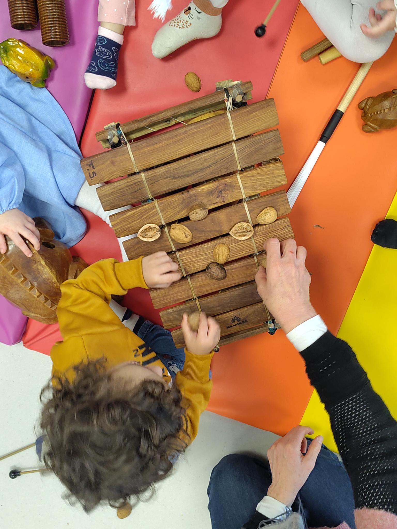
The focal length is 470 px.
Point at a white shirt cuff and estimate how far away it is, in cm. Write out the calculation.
Position in the image: (307, 333)
Edge pixels: (291, 343), (323, 321)
Size in pixels = √((323 - 291)² + (343 - 321)²) = 39 px
Actual size ≈ 6.0 cm
Distance from the camera = focal length × actual size / size in pixels = 470 × 6.0 / 39 = 72.3 cm
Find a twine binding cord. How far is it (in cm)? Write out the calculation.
Position in the image: (244, 197)
Edge pixels: (225, 87), (272, 333)
Size in pixels = √((272 - 225)² + (333 - 87)²) = 250 px
Actual size ≈ 41.0 cm
Distance from the camera = focal length × actual size / size in pixels = 470 × 41.0 / 250 = 77.1 cm
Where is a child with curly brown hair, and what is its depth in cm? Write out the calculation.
Position in the image: (121, 387)
Edge pixels: (111, 503), (134, 260)
Size in pixels = √((134 - 111)² + (503 - 260)²) = 244 px
Actual size ≈ 38.5 cm
Distance from the camera = focal length × actual size / size in pixels = 470 × 38.5 / 244 = 74.2 cm
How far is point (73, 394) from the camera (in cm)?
71.7
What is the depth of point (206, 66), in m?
0.928
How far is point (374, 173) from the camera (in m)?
0.914
